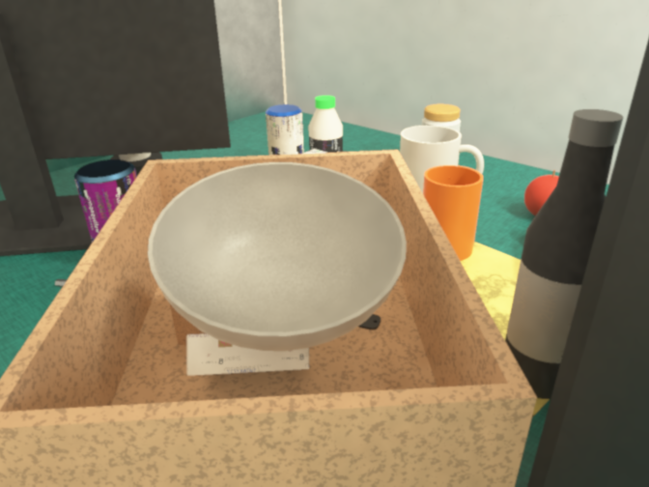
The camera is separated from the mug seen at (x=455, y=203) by 23.1 inches.
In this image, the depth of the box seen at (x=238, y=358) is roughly 15.4 inches.
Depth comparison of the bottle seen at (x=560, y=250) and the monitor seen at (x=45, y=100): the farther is the monitor.
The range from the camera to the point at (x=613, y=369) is 8.9 inches.
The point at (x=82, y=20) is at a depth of 24.1 inches.
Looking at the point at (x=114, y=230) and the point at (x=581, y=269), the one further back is the point at (x=114, y=230).
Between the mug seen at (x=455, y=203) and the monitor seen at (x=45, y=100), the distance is 20.7 inches.
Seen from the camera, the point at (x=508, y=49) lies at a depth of 34.8 inches.
